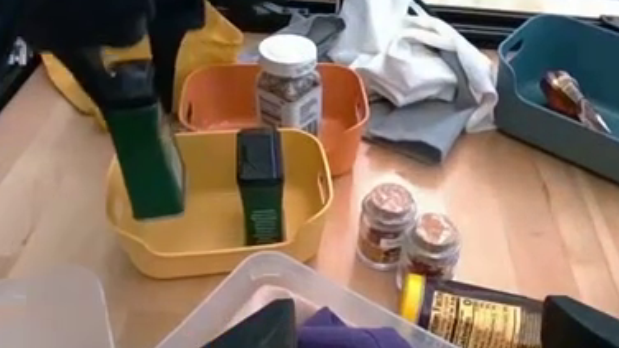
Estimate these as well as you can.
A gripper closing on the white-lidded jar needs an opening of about five centimetres.
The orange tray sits fifty-one centimetres from the camera.
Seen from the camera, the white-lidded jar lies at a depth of forty-two centimetres.
